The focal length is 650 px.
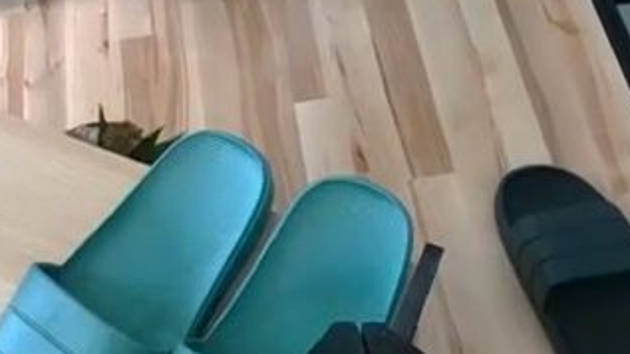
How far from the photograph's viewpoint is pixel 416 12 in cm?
67.9

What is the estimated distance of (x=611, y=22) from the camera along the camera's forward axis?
0.661 metres

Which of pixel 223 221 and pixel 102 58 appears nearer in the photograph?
pixel 223 221

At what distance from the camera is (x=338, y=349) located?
0.292 ft

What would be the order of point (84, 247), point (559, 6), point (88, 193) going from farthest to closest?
point (559, 6)
point (88, 193)
point (84, 247)

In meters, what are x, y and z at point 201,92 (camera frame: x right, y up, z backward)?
(-0.111, 0.081, -0.644)

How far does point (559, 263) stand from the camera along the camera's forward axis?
480 millimetres

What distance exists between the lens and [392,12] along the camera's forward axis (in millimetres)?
680

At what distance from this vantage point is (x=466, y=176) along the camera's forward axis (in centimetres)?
58.6

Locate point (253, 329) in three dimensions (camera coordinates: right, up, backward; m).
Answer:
(-0.034, -0.083, -0.343)

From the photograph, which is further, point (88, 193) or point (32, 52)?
point (32, 52)

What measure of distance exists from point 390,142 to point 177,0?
280 millimetres

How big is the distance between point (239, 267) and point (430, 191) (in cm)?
25.4

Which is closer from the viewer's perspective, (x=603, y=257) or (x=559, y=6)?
(x=603, y=257)

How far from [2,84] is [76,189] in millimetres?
301

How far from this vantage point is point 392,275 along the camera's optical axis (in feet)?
1.171

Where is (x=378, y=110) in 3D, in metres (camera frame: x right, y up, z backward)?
(0.060, 0.062, -0.624)

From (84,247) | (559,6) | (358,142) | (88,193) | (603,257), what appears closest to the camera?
(84,247)

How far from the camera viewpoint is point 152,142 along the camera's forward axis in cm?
52.1

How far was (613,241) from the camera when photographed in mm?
490

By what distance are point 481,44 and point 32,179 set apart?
440 mm

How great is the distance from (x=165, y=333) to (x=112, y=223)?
0.262 ft
